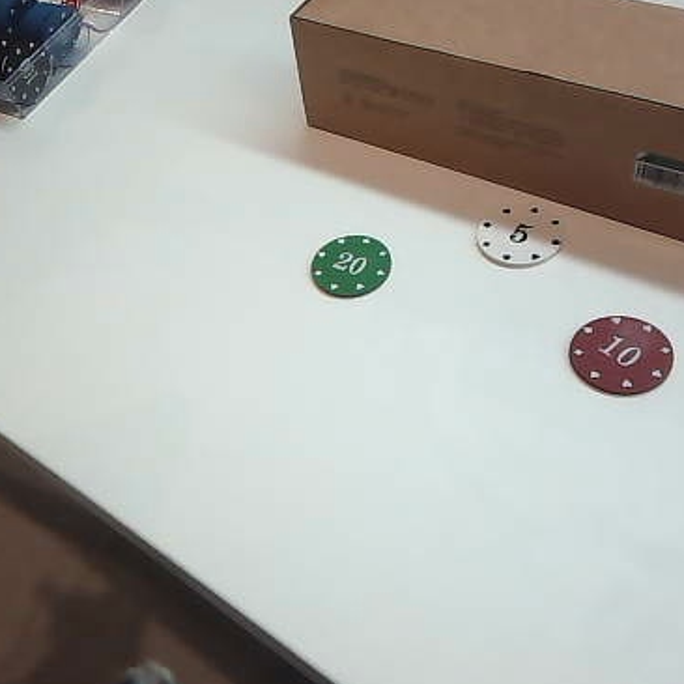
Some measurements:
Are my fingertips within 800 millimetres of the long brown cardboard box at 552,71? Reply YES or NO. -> YES
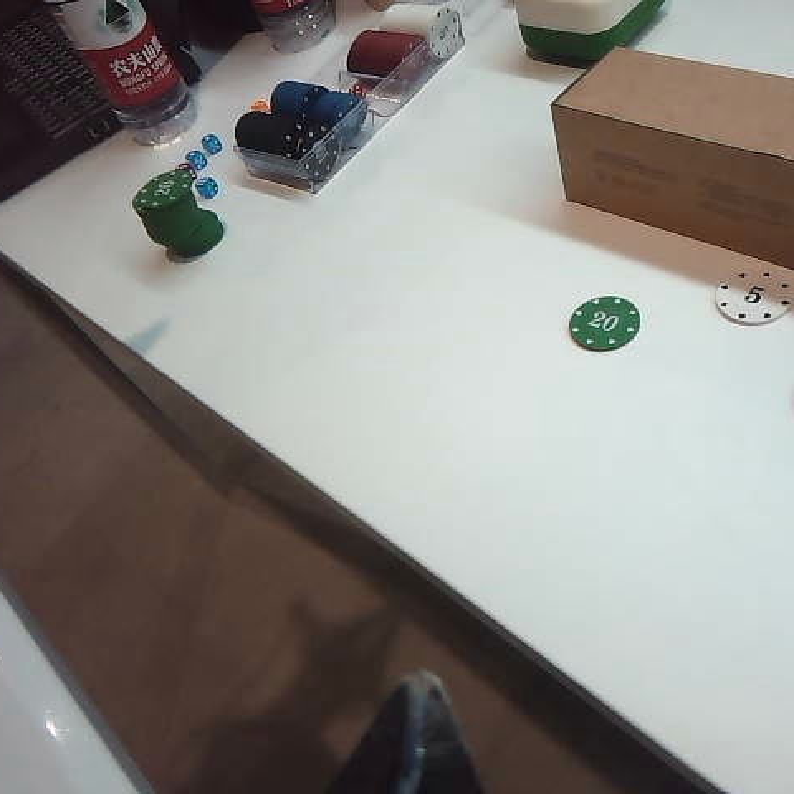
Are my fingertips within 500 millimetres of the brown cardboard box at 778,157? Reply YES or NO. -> YES
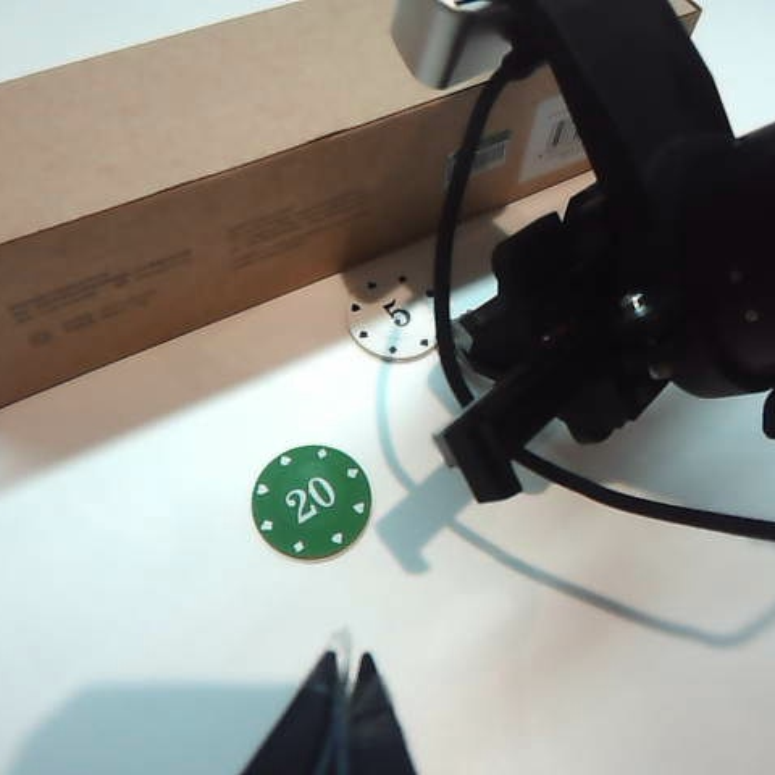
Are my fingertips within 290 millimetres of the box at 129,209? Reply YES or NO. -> YES
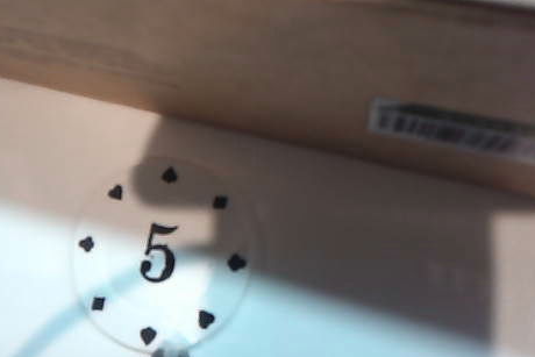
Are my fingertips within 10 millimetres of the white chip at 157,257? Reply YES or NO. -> NO
